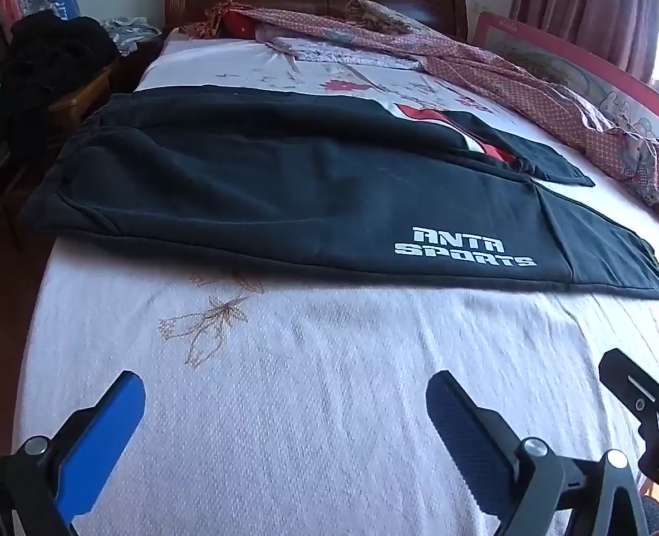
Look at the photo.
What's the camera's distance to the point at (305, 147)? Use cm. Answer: 33.5
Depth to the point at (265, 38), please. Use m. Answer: 1.028
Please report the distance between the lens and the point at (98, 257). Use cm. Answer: 19.8
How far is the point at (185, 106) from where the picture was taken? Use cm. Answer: 32.5
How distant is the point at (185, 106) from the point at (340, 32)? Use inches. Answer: 38.6
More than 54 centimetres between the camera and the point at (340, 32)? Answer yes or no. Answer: Yes.
